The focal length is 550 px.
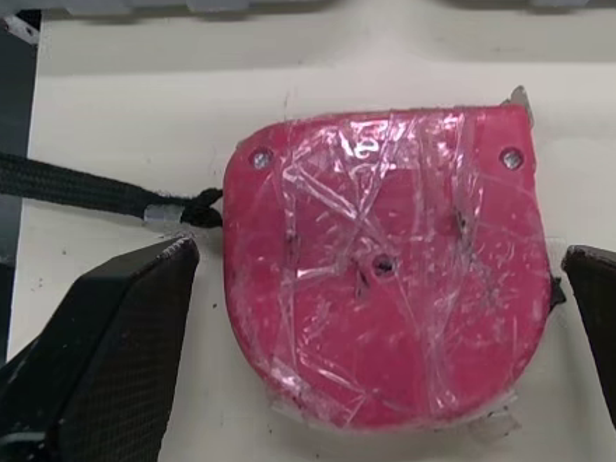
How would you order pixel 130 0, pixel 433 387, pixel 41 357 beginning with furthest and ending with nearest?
pixel 130 0
pixel 433 387
pixel 41 357

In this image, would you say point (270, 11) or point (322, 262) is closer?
point (322, 262)

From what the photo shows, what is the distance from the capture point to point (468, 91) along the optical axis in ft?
0.382

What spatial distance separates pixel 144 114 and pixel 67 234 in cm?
2.9

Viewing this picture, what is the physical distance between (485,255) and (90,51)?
0.094 meters

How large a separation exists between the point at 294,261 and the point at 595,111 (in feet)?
0.250

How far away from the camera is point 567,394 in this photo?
0.101m

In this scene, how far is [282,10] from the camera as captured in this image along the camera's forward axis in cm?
12.2

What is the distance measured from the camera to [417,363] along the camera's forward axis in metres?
0.086

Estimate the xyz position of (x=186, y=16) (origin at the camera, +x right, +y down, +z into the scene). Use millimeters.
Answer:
(-27, -48, 122)

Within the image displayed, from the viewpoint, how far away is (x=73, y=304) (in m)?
0.071

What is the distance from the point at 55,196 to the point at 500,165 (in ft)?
0.283

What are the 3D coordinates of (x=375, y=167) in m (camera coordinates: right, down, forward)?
(0.012, -0.011, 0.093)

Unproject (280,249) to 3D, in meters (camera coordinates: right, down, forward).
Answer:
(-0.004, 0.003, 0.091)

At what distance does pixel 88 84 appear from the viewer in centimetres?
12.0

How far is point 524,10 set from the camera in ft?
0.394

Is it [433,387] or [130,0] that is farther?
[130,0]

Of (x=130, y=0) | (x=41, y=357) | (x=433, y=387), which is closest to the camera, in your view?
(x=41, y=357)

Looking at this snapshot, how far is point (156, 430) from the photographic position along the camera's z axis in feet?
0.271

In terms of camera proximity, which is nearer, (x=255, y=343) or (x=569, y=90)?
(x=255, y=343)

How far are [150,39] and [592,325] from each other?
0.350ft

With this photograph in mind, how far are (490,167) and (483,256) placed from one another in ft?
0.052

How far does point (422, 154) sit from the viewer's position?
93mm
